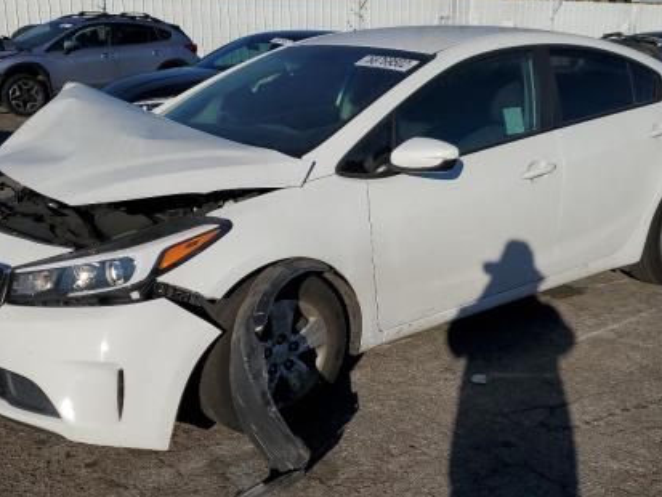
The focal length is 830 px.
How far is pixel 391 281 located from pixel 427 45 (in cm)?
130

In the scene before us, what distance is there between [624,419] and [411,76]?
6.03 ft

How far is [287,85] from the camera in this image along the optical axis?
14.2 feet

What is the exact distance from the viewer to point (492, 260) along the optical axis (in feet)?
13.4

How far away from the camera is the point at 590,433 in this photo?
349 centimetres

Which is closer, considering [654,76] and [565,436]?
[565,436]

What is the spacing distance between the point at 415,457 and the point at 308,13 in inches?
957

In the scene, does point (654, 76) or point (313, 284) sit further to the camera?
point (654, 76)

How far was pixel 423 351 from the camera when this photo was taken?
433cm

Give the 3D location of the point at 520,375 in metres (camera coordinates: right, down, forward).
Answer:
(0.93, 0.63, 4.04)

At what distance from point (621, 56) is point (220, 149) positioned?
2714 millimetres

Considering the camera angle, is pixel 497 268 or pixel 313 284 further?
pixel 497 268

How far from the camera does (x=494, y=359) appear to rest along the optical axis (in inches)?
166

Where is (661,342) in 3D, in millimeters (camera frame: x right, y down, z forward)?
(1815, 516, 4477)

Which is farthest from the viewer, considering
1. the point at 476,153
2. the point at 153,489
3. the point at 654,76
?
the point at 654,76

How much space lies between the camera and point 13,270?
315cm

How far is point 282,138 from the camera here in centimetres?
377

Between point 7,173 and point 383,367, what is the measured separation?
77.0 inches

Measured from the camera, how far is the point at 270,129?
3.94 metres

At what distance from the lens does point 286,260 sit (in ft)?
10.9

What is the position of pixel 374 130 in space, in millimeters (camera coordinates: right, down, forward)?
(194, -525, 3682)

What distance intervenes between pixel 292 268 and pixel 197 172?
1.72 feet

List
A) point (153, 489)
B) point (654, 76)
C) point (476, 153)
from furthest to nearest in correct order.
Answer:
point (654, 76) > point (476, 153) > point (153, 489)
